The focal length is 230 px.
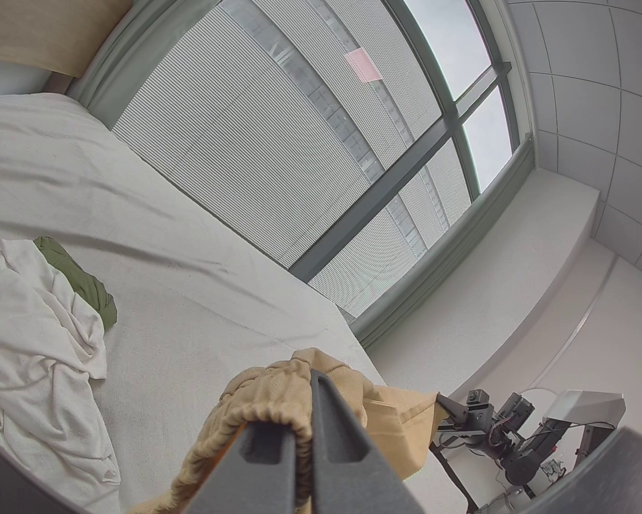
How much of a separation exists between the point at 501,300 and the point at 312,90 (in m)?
2.007

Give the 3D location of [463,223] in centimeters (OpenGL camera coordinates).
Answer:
(118.6, 26.6, -176.9)

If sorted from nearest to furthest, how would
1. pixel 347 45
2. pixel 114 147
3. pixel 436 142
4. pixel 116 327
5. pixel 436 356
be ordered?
pixel 116 327
pixel 114 147
pixel 347 45
pixel 436 142
pixel 436 356

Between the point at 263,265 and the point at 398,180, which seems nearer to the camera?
the point at 263,265

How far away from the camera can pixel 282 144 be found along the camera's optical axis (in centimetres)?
112.8

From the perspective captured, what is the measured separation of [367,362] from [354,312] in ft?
2.252

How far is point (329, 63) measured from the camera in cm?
100.6

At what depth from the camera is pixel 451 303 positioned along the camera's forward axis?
184.4 cm

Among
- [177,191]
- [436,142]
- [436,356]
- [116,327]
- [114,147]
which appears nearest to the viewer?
[116,327]

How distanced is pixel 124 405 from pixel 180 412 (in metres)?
0.082

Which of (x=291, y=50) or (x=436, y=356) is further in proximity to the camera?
(x=436, y=356)

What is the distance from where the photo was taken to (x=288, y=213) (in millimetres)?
1342

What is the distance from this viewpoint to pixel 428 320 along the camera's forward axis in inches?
74.39

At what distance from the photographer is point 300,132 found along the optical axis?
1.138 meters

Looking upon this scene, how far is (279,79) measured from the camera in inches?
37.62

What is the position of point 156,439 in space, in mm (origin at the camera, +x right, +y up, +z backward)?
(-196, -229, -197)

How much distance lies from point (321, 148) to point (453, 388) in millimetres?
1928

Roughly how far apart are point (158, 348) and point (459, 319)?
204.6cm

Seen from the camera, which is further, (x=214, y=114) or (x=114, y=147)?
(x=214, y=114)

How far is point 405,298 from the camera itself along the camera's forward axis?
6.112 ft

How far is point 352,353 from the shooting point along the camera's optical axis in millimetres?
1107

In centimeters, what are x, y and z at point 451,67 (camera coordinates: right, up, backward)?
(95.7, 131.3, -123.5)

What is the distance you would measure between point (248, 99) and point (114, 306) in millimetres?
1081
